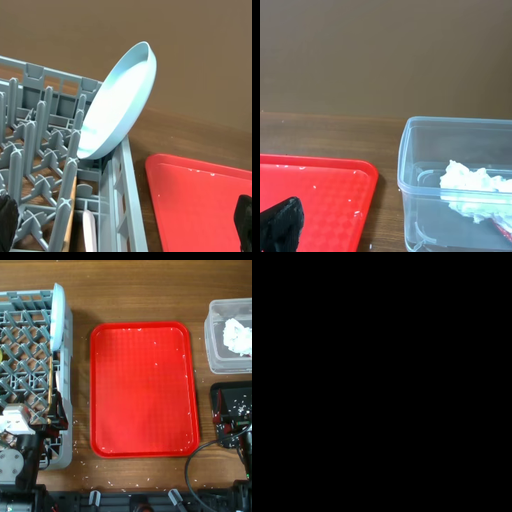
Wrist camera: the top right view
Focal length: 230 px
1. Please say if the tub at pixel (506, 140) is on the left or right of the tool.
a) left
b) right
b
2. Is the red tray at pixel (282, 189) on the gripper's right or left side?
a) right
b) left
b
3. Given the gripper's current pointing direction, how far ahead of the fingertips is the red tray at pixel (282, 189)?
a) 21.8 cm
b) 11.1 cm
a
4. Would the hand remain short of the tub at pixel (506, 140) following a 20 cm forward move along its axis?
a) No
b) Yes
b
